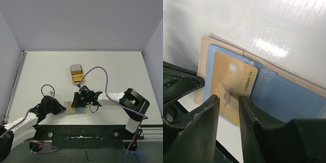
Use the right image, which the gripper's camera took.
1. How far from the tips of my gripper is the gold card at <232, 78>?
0.9 inches
